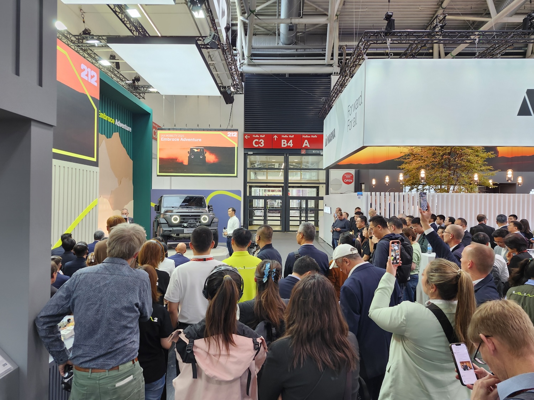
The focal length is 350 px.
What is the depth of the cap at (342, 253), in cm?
283.0
